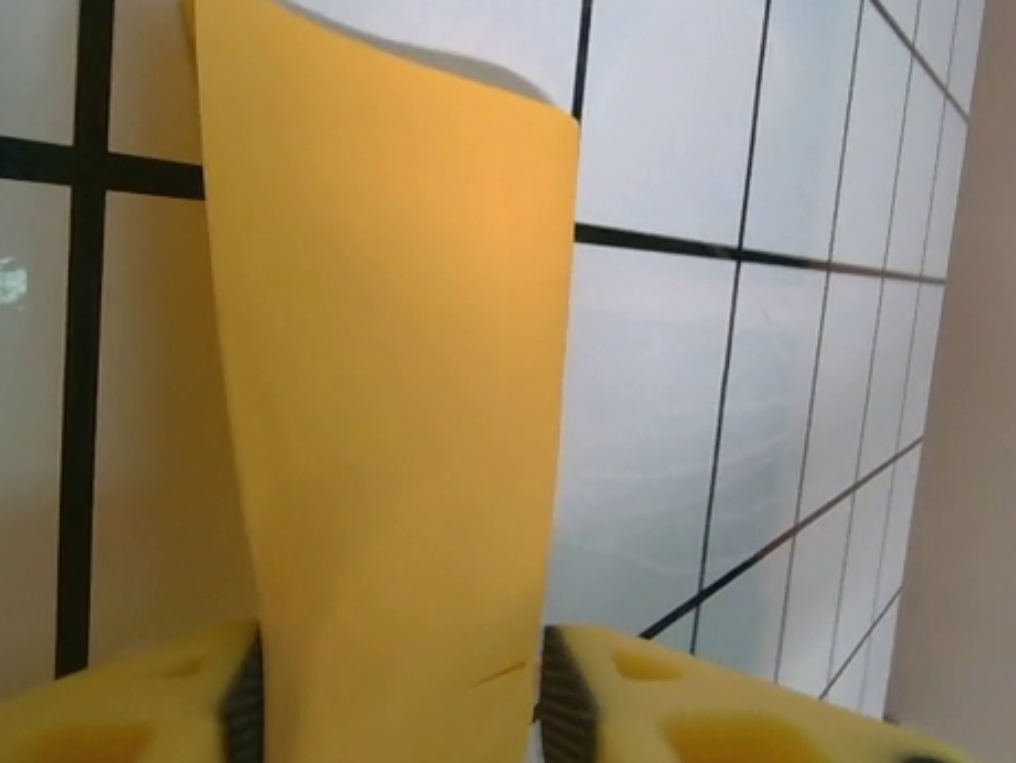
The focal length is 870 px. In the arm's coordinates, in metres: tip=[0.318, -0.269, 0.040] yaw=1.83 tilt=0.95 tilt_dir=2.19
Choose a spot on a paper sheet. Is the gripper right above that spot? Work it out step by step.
Paper sheet: at (391, 197)
Going straight down, the gripper lands at: (257, 600)
Gap right in the image ~ 0.021 m
Gap up in the image ~ 0.049 m
Image right, in the arm's axes = (cos(yaw), sin(yaw)) = (cos(1.83), sin(1.83)) = (-0.256, 0.967)
Image up, in the arm's axes = (-sin(yaw), cos(yaw)) = (-0.967, -0.256)
Move = gap right * image right + gap up * image up = 0.021 * (-0.256, 0.967) + 0.049 * (-0.967, -0.256) = (-0.053, 0.008) m
Goal = tip + move = (0.318, -0.269) + (-0.053, 0.008) = (0.265, -0.261) m
Length of the move = sqrt((-0.053)**2 + 0.008**2) = 0.054 m
Lined up (within 0.02 m)? 0.054 >= 0.02, so no
